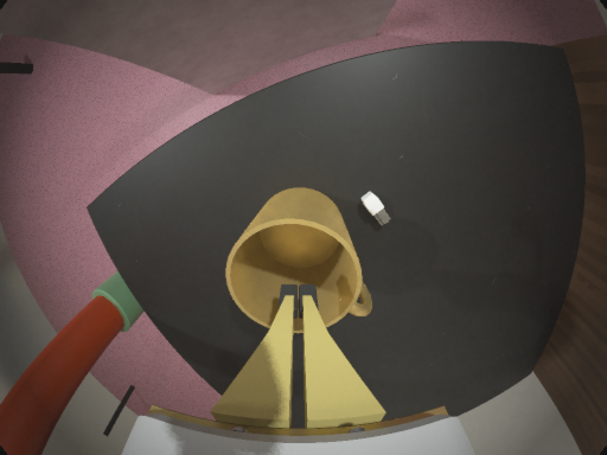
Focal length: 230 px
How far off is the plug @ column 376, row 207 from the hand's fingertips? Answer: 108 millimetres
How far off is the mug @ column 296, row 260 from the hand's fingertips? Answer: 89 millimetres
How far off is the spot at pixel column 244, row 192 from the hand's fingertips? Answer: 116 millimetres
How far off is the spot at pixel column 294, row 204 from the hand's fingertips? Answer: 57 millimetres
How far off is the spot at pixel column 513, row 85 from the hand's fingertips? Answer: 333 millimetres
